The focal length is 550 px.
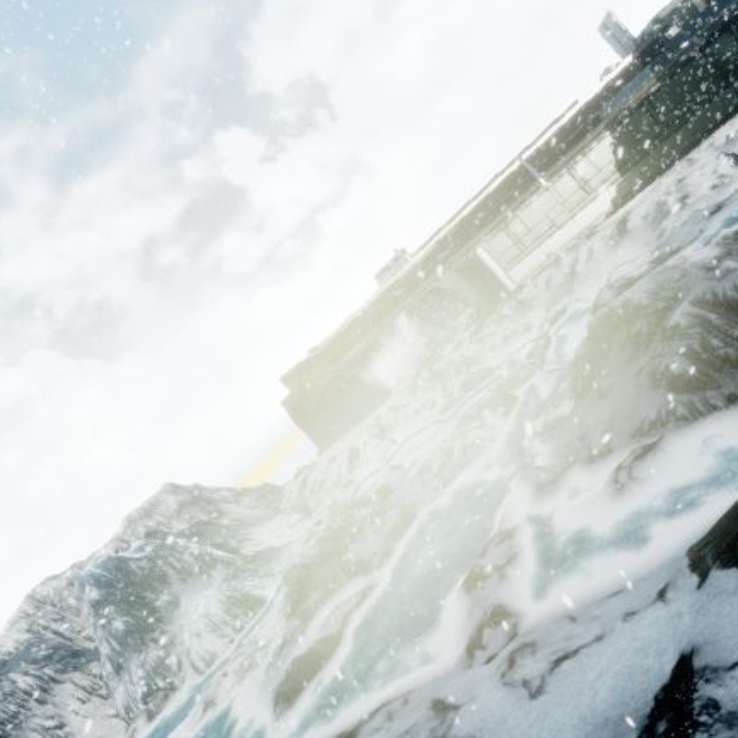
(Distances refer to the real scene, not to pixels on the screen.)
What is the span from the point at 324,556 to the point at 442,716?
857 centimetres

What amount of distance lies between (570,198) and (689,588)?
71.8 ft

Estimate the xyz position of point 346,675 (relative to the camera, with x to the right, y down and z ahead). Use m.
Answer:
(-0.47, 6.19, 10.95)

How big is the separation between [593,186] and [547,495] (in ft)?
60.7

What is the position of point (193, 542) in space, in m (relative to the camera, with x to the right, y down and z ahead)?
(-8.09, 7.98, 24.56)

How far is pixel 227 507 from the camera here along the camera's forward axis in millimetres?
28291

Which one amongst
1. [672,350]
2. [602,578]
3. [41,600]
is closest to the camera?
[602,578]

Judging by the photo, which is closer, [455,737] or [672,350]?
[455,737]

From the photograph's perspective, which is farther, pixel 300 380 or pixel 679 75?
pixel 300 380

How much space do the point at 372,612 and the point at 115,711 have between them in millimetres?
13043

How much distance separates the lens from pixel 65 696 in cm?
1956

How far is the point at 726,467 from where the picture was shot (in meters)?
7.99

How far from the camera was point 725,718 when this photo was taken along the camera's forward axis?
4333 millimetres

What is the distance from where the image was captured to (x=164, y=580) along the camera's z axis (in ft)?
74.3

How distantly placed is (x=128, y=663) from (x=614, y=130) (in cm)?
2850

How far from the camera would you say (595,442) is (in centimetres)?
1041

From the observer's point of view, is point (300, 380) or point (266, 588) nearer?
point (266, 588)

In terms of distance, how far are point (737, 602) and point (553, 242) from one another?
22.2 metres

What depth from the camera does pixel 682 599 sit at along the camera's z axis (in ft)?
19.6

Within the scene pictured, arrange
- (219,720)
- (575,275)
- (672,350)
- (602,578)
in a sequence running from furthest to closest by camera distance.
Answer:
(575,275) → (219,720) → (672,350) → (602,578)

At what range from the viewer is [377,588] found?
502 inches

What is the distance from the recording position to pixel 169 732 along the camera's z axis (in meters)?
15.4

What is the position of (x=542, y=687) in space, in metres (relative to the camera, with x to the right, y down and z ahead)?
(1.97, 3.64, 6.31)
